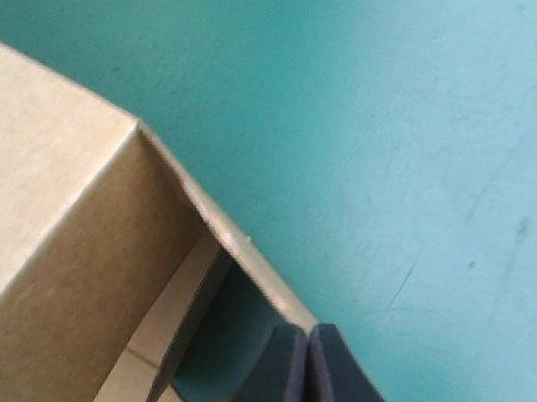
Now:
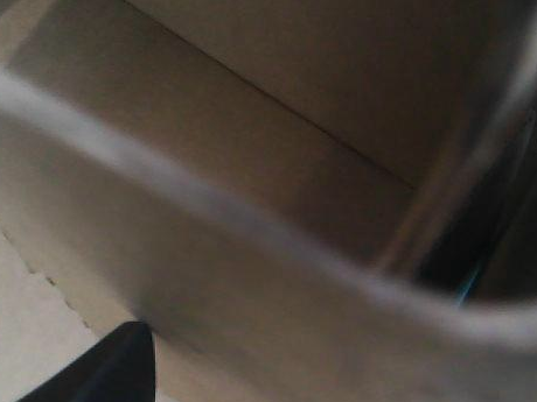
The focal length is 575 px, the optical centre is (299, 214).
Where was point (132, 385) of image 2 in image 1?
on the gripper
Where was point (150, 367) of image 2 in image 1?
on the gripper
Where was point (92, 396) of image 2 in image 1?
on the gripper
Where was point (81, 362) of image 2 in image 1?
on the gripper
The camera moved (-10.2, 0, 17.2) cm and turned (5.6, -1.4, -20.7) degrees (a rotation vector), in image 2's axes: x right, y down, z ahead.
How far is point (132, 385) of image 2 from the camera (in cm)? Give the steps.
In image 1: it moves with the camera, so can't triangulate
Estimated depth ≈ 10.6 cm
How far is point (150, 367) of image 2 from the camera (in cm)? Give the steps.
In image 1: it moves with the camera, so can't triangulate
Estimated depth ≈ 11.7 cm
